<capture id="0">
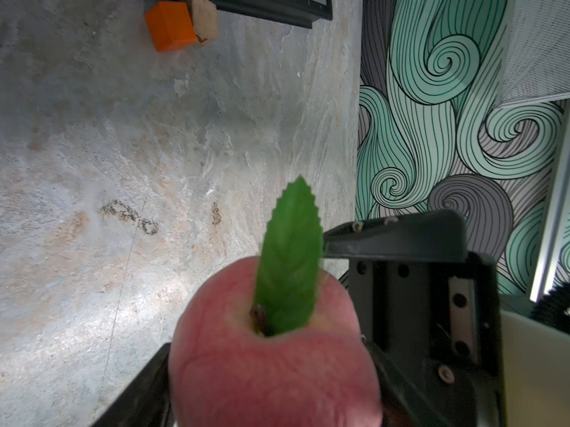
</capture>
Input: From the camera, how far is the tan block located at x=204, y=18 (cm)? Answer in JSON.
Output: {"answer_cm": 23.8}
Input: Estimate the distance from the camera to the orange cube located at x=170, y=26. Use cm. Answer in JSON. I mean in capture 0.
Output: {"answer_cm": 21.3}
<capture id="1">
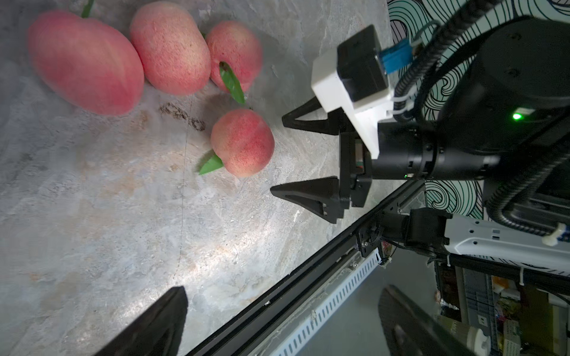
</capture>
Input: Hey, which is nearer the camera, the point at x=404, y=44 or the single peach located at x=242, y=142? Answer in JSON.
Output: {"answer": "point at x=404, y=44"}
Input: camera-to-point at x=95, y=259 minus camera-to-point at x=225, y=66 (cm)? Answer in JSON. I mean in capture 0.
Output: {"answer_cm": -9.6}
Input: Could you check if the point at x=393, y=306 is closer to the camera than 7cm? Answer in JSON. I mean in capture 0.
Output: {"answer": false}
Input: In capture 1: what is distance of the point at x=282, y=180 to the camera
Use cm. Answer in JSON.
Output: {"answer_cm": 34.7}
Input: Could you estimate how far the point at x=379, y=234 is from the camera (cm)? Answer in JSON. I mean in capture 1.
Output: {"answer_cm": 47.2}
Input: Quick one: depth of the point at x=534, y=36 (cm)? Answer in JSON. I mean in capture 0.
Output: {"answer_cm": 49.9}
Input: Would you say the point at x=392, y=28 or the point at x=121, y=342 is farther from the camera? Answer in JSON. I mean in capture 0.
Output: {"answer": "point at x=392, y=28"}
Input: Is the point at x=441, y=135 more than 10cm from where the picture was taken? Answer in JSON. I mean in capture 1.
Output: {"answer": true}
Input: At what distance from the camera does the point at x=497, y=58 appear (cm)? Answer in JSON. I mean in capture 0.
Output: {"answer_cm": 57.2}
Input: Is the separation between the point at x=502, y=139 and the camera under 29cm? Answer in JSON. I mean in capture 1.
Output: {"answer": true}
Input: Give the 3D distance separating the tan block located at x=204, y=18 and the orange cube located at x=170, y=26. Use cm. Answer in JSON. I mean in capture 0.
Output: {"answer_cm": 4.1}
